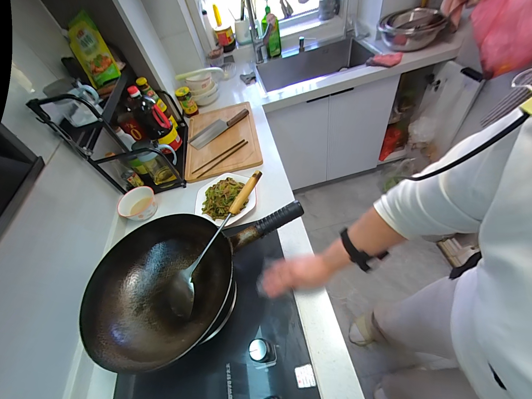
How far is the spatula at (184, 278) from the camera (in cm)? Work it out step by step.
Endpoints: (256, 170), (181, 317)
Actual size ≈ 37.5 cm
Size in the image = √((256 − 181)² + (317 − 170)²) = 165 px
Focal length ≈ 230 px
Depth = focal length × actual size ÷ size in the image = 230 × 37.5 ÷ 165 = 52.3 cm
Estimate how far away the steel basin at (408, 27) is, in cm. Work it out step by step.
Endpoints: (379, 33), (447, 19)
Actual size ≈ 35.0 cm
Size in the image = √((447 − 379)² + (33 − 19)²) = 69 px
Depth = focal length × actual size ÷ size in the image = 230 × 35.0 ÷ 69 = 116.7 cm
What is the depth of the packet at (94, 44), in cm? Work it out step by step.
Endpoints: (73, 18), (109, 82)
Actual size ≈ 23.9 cm
Size in the image = √((109 − 73)² + (82 − 18)²) = 73 px
Depth = focal length × actual size ÷ size in the image = 230 × 23.9 ÷ 73 = 75.3 cm
